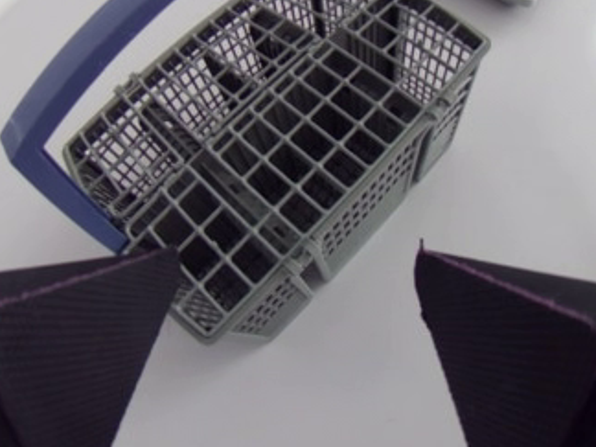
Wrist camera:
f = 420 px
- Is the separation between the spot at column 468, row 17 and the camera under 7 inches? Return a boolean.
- false
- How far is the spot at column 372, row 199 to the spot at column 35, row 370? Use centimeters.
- I get 19.9 centimeters.
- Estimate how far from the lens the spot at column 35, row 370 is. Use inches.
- That's 2.1 inches.
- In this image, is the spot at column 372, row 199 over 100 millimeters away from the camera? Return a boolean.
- true
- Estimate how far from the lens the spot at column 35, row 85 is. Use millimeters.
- It's 114 millimeters away.
